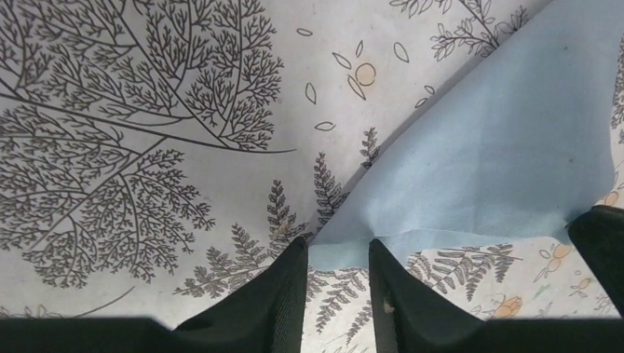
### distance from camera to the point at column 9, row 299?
5.0 inches or so.

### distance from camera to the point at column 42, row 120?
4.4 inches or so.

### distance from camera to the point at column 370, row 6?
4.9 inches or so.

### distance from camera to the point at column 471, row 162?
5.9 inches or so.

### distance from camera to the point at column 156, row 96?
4.6 inches or so.

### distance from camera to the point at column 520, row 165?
6.0 inches or so.

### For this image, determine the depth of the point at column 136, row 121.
Roughly 4.6 inches from the viewpoint.

